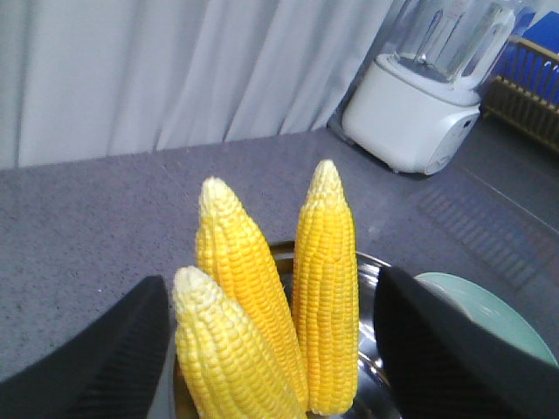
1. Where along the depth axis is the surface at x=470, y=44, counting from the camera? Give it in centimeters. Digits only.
76.6
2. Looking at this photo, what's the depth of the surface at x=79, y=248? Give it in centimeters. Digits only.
43.9
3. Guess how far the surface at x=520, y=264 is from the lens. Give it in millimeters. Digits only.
719
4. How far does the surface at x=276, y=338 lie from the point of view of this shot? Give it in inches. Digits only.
9.8
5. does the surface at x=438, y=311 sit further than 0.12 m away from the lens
no
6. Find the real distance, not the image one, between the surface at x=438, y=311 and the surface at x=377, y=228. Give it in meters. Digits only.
0.584
